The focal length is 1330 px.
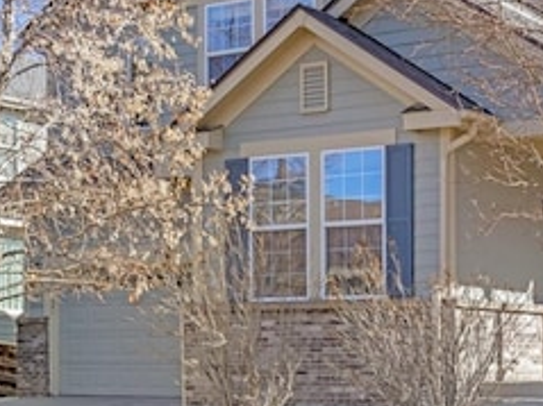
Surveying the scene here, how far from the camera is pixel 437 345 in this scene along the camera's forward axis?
516 inches

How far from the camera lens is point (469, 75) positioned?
637 inches

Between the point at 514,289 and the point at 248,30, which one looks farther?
the point at 248,30

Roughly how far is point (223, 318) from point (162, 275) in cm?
160

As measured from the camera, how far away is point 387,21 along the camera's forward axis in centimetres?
1838

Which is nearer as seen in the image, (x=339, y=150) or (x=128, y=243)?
(x=128, y=243)

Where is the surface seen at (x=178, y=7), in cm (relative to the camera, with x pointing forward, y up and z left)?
(1288, 190, 90)

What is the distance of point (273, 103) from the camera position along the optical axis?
17971mm

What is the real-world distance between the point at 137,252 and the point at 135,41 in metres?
2.56

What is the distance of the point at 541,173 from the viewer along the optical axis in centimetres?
1845

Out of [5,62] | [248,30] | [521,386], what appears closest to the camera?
[5,62]

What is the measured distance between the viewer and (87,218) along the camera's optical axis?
1198cm

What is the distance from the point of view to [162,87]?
12.3 metres

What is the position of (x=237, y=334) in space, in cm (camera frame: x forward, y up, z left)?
(1423, -140, 36)

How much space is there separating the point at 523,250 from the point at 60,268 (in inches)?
304

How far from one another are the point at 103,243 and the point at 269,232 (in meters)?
5.44

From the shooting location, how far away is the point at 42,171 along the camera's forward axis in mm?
12149

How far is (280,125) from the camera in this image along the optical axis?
17887 mm

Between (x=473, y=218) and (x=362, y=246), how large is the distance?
1.87 meters

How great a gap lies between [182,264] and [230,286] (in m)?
1.15

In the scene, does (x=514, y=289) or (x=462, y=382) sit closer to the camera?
(x=462, y=382)

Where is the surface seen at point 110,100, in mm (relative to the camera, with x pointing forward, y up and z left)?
(12080, 927, 1455)

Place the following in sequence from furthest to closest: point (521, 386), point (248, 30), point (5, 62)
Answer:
point (248, 30) > point (521, 386) > point (5, 62)
